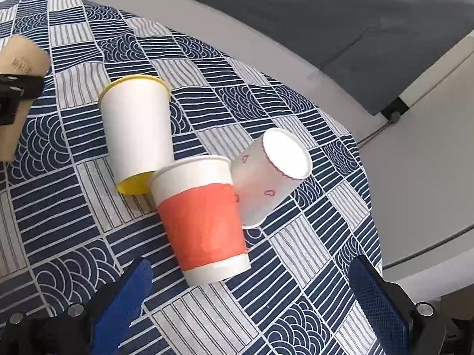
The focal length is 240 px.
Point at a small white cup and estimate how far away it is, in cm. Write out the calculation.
Pixel: (277, 161)
Opposite edges: (241, 154), (285, 197)
Apparent size = √((285 − 241)² + (197 − 154)²) = 62 px
Physical size ≈ 5.3 cm
Distance = focal length × physical size ÷ apparent size = 240 × 5.3 ÷ 62 = 20.5 cm
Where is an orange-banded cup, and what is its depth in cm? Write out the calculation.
Pixel: (193, 192)
Opposite edges: (186, 158), (214, 281)
Apparent size = √((214 − 186)² + (281 − 158)²) = 126 px
Physical size ≈ 9.0 cm
Distance = focal length × physical size ÷ apparent size = 240 × 9.0 ÷ 126 = 17.1 cm
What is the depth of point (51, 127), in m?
0.18
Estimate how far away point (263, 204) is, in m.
0.22
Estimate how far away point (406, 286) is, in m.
0.54
